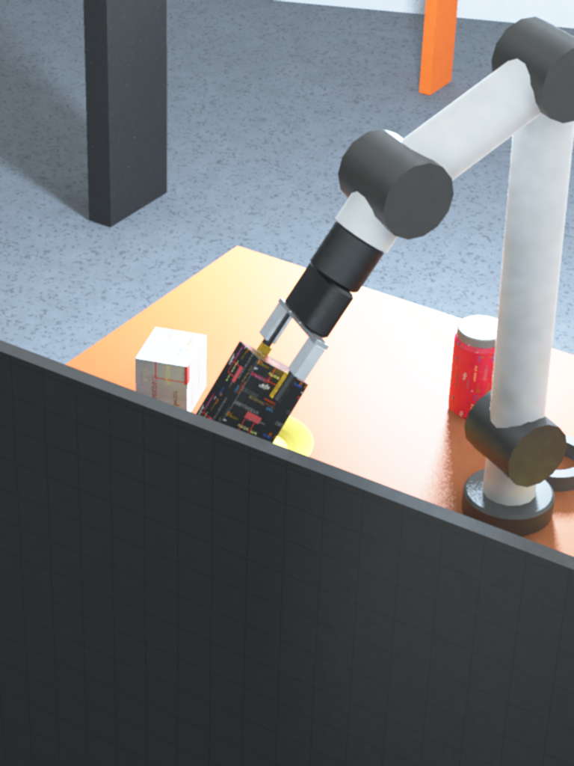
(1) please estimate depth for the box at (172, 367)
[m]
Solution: 2.62m
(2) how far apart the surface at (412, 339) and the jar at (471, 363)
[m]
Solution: 0.26m
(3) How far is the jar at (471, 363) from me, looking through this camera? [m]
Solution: 2.63m
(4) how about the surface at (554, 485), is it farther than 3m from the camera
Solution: no
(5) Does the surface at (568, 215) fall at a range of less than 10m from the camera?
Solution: yes
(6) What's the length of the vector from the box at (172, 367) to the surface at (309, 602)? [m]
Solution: 0.61m
